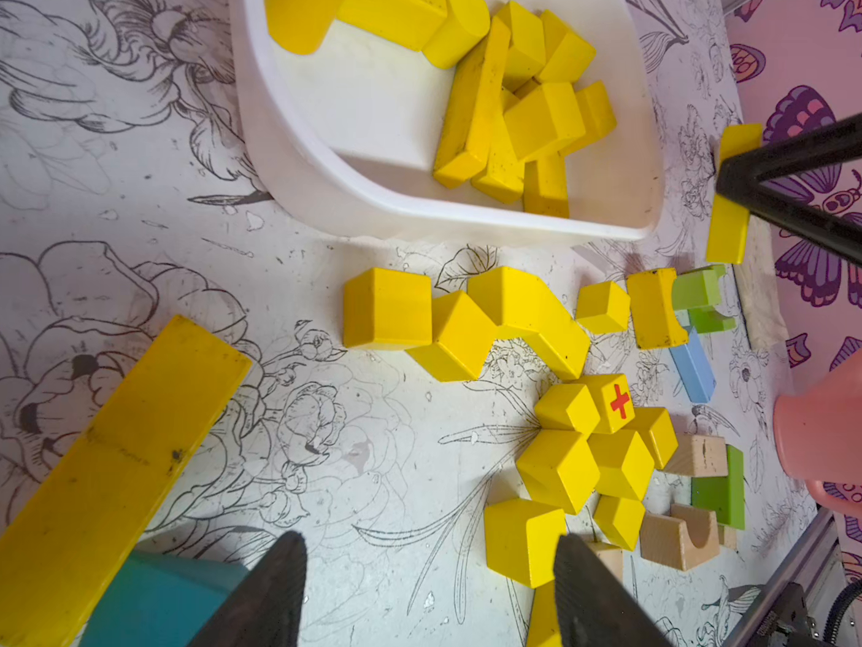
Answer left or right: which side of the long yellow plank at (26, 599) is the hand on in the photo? right
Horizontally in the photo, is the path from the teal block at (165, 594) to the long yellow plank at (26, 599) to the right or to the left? left
